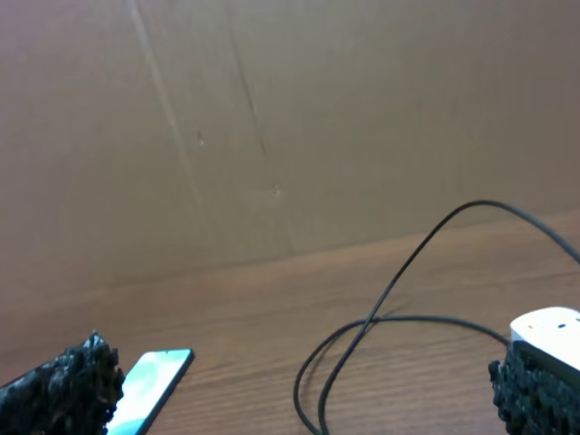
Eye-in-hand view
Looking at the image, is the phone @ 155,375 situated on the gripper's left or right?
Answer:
left
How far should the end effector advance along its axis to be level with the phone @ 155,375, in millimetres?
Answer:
About 259 mm, forward only.
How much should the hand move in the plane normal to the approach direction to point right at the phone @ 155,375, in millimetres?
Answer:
Move the gripper 185 mm to the left and 282 mm down.
